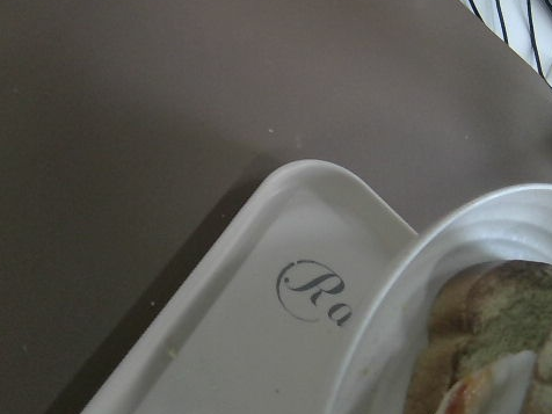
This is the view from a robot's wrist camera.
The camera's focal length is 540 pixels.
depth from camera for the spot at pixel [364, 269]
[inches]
9.0
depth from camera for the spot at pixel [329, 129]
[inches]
9.7
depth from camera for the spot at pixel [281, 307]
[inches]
8.1
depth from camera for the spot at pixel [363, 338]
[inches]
7.1
